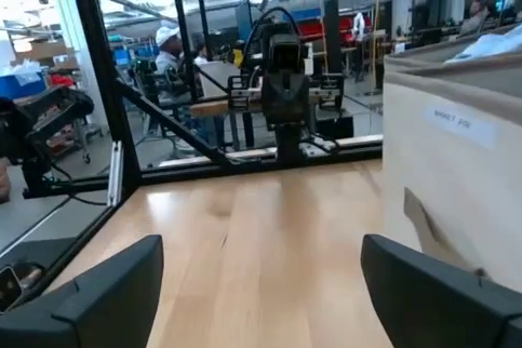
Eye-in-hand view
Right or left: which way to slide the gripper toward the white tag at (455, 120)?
Right.
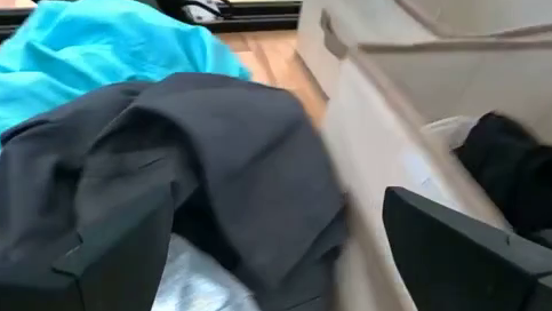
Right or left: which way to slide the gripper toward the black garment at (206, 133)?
Left.
